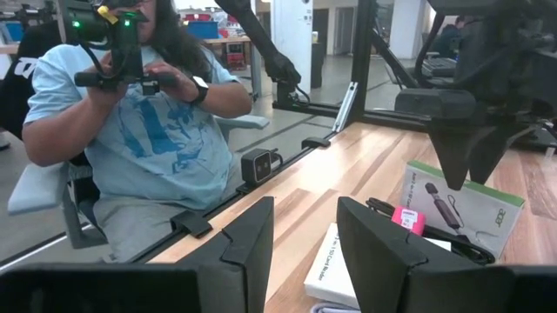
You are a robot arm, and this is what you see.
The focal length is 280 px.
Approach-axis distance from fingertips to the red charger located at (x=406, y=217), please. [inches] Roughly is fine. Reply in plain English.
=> The gripper's remaining advance to be level with the red charger located at (x=406, y=217) is 7 in.
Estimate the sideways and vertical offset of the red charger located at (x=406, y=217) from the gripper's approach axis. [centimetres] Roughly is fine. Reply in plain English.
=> The in-plane displacement from the gripper axis to the red charger located at (x=406, y=217) amounts to 13 cm to the right and 12 cm down.
